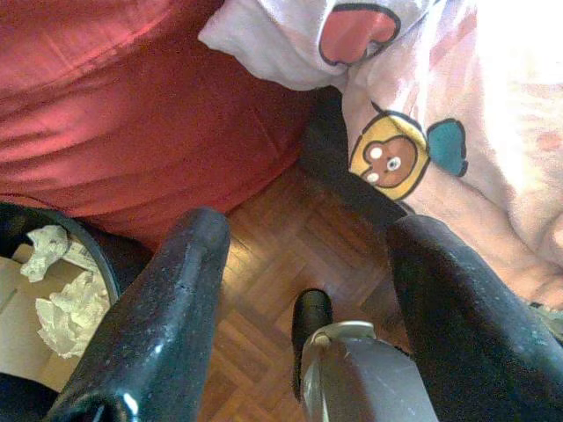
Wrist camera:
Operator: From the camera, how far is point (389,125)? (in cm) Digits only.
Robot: 27.3
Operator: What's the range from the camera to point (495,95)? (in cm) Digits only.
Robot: 24.7
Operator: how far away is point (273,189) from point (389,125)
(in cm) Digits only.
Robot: 40.8
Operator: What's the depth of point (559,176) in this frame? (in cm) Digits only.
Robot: 24.7
